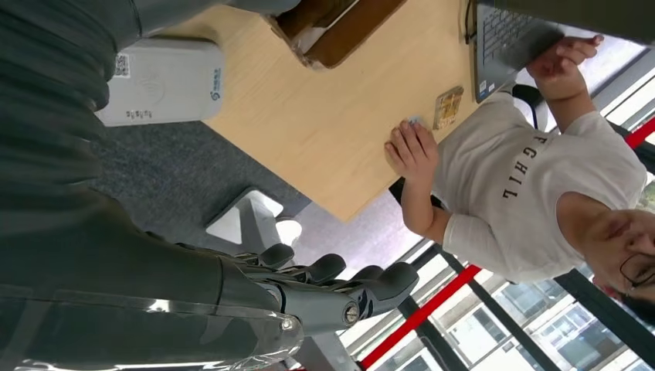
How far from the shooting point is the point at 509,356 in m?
3.064

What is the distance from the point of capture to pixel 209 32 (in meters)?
0.342

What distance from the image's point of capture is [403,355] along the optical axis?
344.6cm

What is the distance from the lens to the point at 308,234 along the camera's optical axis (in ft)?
7.232

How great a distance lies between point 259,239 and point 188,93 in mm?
1199

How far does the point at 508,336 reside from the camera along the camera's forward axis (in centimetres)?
313.7

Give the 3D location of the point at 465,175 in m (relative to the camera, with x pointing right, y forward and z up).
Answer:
(0.396, 0.956, 0.042)

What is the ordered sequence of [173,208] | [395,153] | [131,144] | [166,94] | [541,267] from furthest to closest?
[173,208] → [131,144] → [541,267] → [395,153] → [166,94]

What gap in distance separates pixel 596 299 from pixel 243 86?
3.495m

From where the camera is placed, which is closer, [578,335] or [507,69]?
[507,69]

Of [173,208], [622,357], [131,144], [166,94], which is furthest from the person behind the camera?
[622,357]

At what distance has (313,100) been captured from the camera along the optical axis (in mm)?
477

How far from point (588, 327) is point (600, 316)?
0.873ft

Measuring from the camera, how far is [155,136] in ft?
3.890

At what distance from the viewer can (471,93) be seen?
690 millimetres

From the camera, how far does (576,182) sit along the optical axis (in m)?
0.815

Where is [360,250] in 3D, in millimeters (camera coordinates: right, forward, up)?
(278, 2834, -518)

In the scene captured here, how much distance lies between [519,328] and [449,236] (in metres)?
2.783

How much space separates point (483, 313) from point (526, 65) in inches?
127.69

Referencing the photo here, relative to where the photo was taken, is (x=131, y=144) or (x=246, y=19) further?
(x=131, y=144)

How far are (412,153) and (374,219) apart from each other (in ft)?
6.485

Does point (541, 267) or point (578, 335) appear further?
point (578, 335)

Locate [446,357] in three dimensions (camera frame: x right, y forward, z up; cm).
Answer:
(109.9, 306.8, -155.7)
